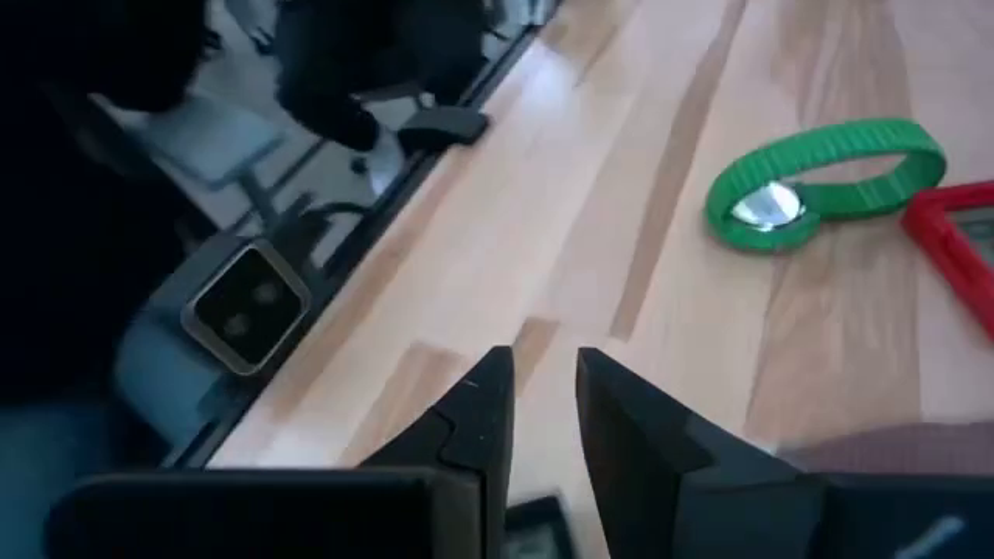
If this photo were mirrored horizontally, would the green watch appear to the right or left of the red gadget?
Right
Suppose the green watch is dragged straight away from the red gadget. Which way does it move in the camera's view, right or left?
Left
